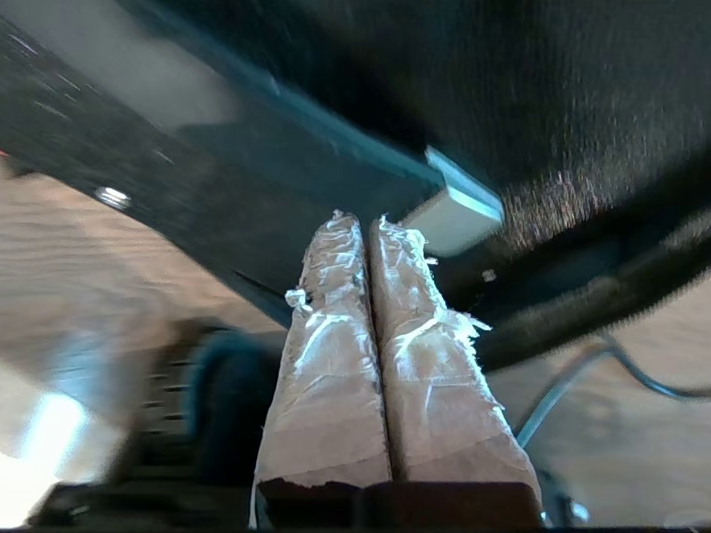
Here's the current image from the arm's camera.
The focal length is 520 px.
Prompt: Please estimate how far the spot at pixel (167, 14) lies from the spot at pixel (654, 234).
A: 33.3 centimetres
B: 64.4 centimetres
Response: A

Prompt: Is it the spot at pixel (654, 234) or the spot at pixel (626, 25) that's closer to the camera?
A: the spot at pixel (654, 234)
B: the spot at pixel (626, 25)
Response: B

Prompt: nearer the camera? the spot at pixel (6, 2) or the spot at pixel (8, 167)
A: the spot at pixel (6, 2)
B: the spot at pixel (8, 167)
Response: A

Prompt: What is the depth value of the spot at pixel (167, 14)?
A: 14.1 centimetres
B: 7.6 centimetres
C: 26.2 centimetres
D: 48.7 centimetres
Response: C

